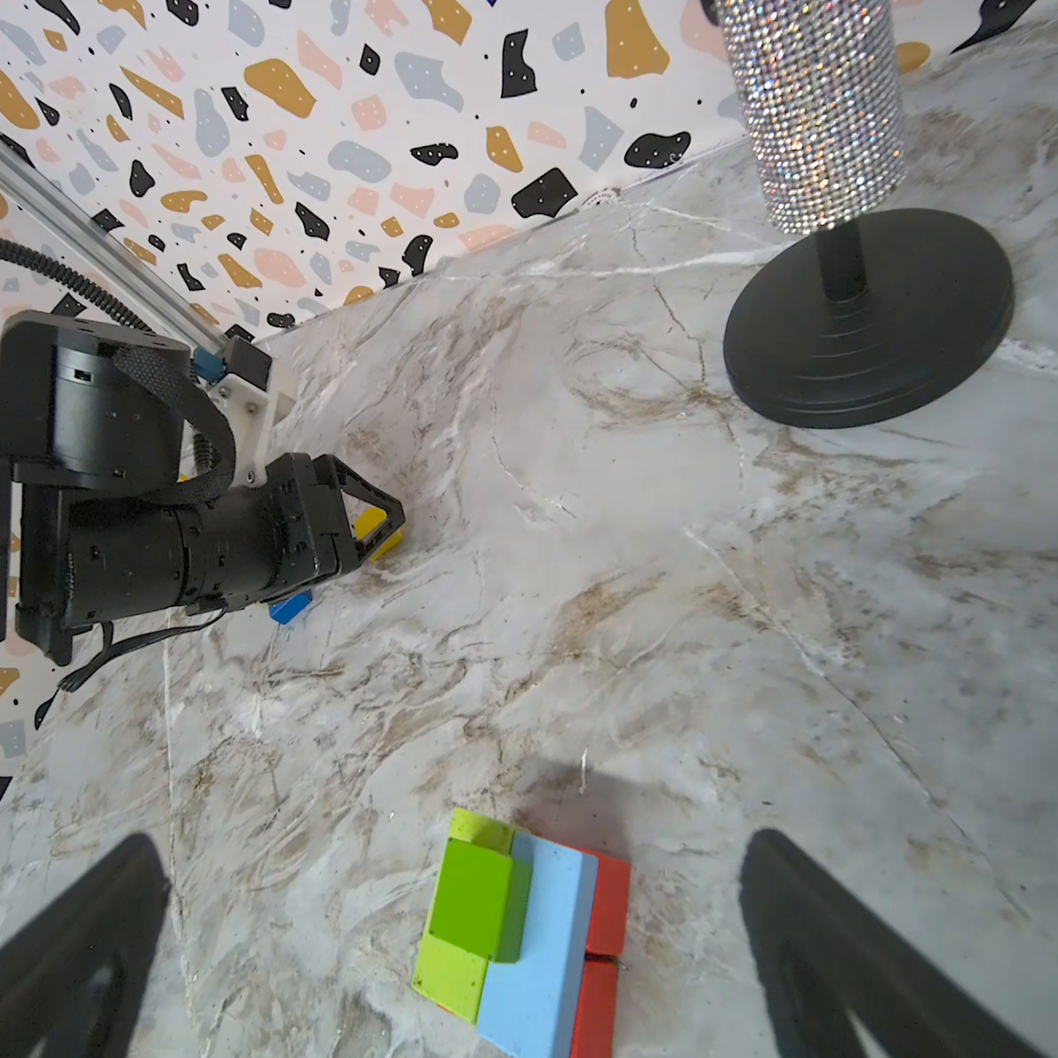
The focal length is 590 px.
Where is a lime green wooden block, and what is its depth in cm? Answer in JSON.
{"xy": [475, 828], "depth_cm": 23.3}
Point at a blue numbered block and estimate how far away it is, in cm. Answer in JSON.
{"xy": [528, 1008], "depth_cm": 19.3}
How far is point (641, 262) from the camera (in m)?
0.41
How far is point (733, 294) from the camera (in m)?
0.34
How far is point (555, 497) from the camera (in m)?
0.35
